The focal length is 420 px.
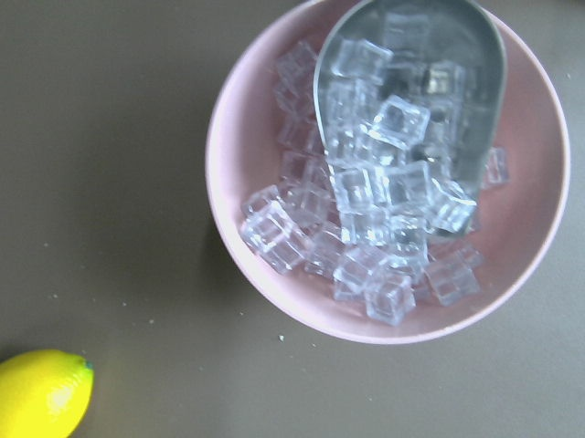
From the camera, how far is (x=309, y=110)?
28.3 centimetres

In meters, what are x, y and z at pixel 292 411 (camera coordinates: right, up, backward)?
(-0.001, -0.150, -0.328)

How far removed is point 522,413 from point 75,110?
1.387 ft

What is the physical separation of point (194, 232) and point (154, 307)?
6.4 centimetres

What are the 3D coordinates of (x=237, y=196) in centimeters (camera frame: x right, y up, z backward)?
(-3.6, 1.3, -26.9)

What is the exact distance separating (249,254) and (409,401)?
0.624ft

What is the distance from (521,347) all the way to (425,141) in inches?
8.11

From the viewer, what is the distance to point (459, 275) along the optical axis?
253mm

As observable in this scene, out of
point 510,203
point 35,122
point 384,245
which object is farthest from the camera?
point 35,122

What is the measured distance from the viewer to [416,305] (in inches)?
10.29

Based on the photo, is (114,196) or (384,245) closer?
(384,245)

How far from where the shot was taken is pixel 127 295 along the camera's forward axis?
32.2 centimetres

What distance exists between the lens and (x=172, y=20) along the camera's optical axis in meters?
0.325

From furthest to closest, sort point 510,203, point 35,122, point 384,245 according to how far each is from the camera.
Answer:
point 35,122, point 510,203, point 384,245

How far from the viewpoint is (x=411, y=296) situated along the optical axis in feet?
0.844

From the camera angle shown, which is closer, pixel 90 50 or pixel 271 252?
pixel 271 252

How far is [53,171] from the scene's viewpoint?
32.0cm

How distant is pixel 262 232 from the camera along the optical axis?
256 mm

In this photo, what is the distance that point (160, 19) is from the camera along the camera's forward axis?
32.5 cm

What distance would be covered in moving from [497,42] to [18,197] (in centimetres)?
34.0

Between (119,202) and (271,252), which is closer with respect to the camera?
(271,252)

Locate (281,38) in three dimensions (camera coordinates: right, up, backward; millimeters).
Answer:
(-7, 104, -246)

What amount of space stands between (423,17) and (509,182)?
0.390 feet
